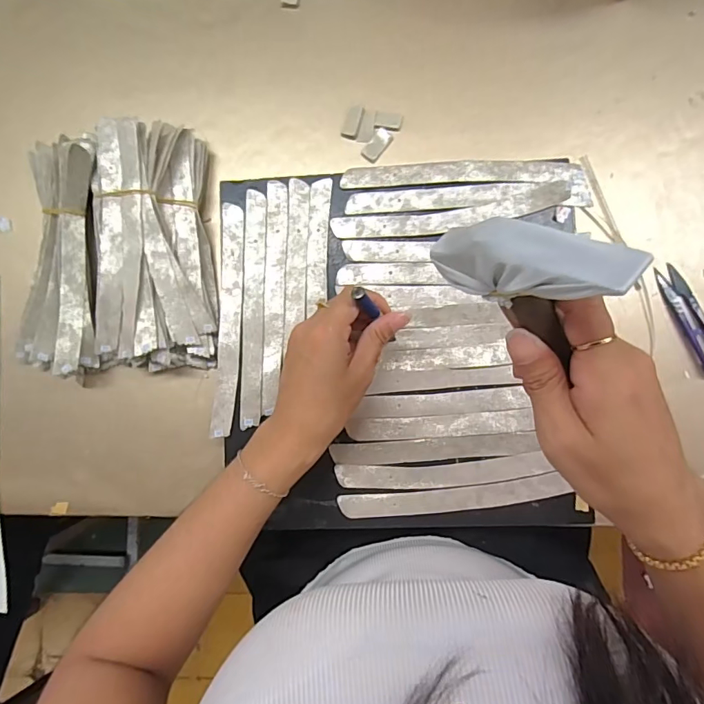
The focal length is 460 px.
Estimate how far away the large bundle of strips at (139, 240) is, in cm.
40.9
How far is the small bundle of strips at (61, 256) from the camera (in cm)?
41.5
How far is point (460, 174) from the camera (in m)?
0.392
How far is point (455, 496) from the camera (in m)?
0.377
